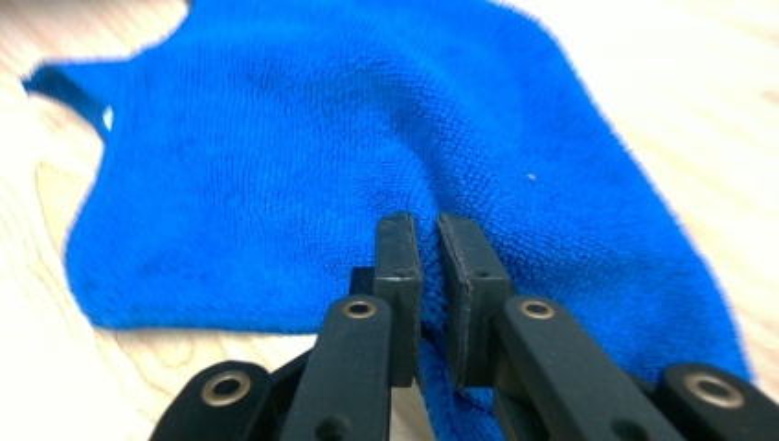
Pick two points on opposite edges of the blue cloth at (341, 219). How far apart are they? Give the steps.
Real span: about 15.8 cm
Edge pixels: (72, 286), (624, 150)
Apparent span = sqrt((624 - 72)^2 + (286 - 150)^2) = 569 px
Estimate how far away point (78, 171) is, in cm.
14.4
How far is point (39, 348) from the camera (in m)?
0.112
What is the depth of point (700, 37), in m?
0.180
